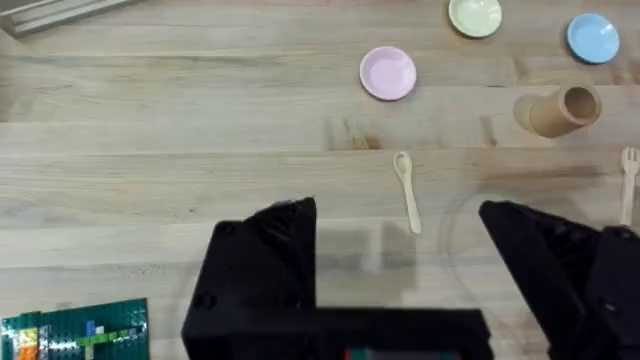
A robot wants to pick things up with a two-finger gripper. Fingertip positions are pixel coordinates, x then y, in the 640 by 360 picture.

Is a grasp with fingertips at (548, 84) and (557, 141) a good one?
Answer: Yes

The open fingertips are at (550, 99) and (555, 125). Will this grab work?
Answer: No

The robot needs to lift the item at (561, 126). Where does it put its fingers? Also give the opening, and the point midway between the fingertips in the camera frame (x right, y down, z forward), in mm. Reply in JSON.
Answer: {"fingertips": [[547, 86], [578, 137]], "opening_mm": 80, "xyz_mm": [334, -97, 494]}

